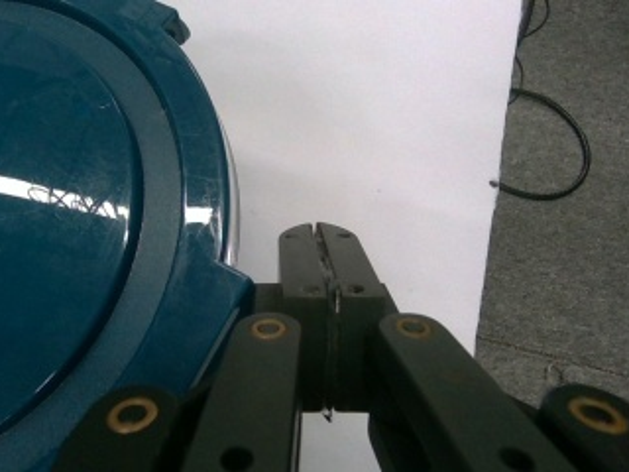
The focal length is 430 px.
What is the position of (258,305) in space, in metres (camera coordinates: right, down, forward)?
(-0.011, 0.014, 0.085)

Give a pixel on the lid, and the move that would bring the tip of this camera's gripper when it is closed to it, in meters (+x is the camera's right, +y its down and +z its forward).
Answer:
[10, 227], offset (-0.062, -0.008, -0.030)

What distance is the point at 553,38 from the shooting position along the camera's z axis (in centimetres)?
121.6

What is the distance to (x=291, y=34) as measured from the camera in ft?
0.64

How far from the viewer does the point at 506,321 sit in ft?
3.22

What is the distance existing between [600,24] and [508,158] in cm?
51.4

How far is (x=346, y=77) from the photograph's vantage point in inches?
7.55

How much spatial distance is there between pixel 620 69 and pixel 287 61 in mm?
1349

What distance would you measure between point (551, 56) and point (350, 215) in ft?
4.23

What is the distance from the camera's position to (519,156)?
1.11 m

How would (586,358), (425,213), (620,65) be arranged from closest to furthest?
1. (425,213)
2. (586,358)
3. (620,65)

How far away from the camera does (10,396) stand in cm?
7.7

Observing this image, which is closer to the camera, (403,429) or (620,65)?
(403,429)

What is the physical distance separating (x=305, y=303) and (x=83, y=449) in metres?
0.04

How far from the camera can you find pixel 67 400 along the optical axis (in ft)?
0.24

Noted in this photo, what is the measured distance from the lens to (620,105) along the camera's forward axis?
1.17 metres

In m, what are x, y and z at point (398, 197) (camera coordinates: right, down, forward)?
(0.033, -0.016, 0.178)

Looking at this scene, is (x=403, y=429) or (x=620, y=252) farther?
(x=620, y=252)
